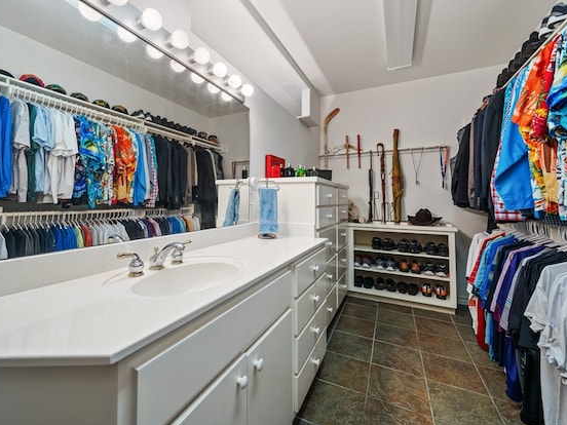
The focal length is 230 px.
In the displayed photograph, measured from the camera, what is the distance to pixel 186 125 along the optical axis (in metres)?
1.27

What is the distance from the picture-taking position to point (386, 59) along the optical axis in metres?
2.51

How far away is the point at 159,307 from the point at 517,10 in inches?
121

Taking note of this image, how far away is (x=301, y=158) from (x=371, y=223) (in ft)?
3.66

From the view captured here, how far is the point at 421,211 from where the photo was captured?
2680mm

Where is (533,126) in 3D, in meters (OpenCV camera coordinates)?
(1.04, -0.36, 1.07)

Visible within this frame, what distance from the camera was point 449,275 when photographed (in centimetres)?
247

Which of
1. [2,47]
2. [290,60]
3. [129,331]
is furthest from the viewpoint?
[290,60]

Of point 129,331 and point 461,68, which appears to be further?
point 461,68

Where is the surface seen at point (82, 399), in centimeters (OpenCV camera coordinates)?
(-36, 34, 39)

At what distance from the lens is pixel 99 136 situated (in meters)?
0.86

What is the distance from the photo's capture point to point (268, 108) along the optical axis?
2.08 m

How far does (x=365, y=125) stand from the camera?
318 centimetres

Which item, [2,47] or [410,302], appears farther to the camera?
[410,302]

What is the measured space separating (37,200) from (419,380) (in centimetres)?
213

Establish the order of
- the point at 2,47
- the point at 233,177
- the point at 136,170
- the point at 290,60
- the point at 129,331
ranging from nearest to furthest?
the point at 129,331 < the point at 2,47 < the point at 136,170 < the point at 233,177 < the point at 290,60

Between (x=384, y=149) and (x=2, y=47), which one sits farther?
(x=384, y=149)

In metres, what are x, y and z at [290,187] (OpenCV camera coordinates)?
(0.04, -0.20, 1.90)

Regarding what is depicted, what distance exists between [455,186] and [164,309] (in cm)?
239

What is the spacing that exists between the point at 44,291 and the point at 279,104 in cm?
221

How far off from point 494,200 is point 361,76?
2.15m

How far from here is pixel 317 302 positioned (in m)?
1.48

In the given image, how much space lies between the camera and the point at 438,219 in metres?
2.69
